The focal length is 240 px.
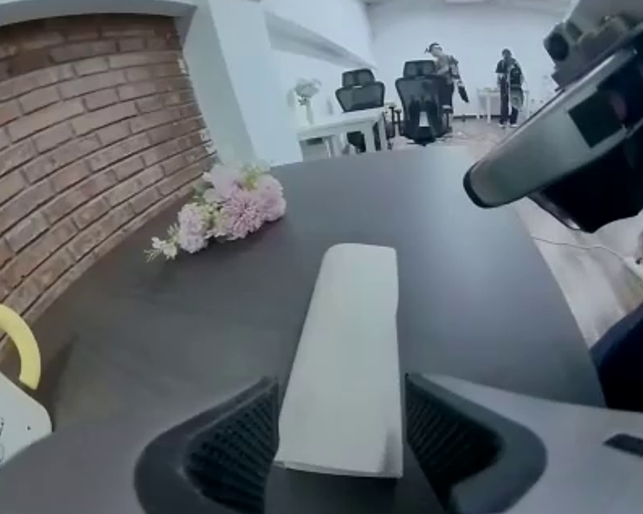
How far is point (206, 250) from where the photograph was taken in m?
0.342

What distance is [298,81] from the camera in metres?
1.506

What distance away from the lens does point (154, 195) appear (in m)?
0.746

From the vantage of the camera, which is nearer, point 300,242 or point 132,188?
point 300,242

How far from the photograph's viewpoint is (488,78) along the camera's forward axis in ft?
11.077

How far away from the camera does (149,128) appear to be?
2.313ft

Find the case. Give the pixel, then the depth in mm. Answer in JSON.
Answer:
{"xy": [350, 333], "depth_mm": 138}

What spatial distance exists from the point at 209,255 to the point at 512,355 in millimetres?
350

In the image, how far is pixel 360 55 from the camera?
3.044 metres

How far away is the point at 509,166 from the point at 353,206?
0.861ft

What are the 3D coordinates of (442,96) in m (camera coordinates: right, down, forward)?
(1.209, -1.654, 2.058)

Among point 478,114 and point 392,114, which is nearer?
point 392,114

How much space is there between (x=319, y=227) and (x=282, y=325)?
15.5 centimetres

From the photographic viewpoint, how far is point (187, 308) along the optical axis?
24.4cm

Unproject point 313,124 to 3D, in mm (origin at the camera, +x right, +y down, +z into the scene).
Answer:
(-68, -947, 1624)

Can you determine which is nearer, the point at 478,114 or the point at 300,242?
the point at 300,242

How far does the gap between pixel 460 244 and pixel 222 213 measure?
0.293m

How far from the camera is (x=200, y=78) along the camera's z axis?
0.814 meters
